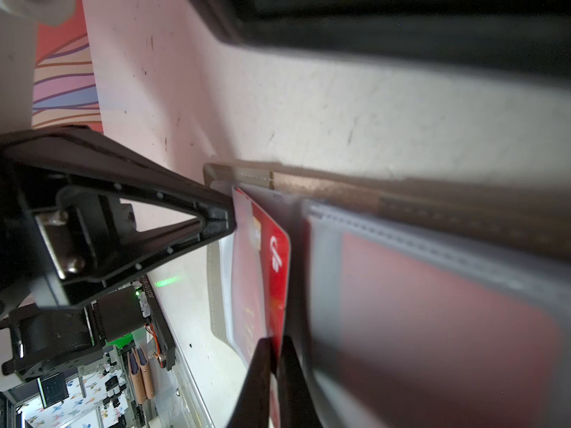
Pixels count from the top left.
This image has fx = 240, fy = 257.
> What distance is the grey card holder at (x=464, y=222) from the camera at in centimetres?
I'd say 5.3 cm.
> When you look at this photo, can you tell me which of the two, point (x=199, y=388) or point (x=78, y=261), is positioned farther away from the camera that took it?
That would be point (x=199, y=388).
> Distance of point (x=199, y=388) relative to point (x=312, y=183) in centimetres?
~27.7 cm
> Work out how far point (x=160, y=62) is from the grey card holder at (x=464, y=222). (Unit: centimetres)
The distance is about 18.7 cm.
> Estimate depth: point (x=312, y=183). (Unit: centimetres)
Roughly 8.0 cm from the viewpoint.
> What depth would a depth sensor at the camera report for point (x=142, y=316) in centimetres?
About 35.5 cm from the camera.
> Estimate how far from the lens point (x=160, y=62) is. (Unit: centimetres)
Roughly 15.7 cm.
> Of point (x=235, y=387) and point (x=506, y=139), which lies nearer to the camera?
That would be point (x=506, y=139).
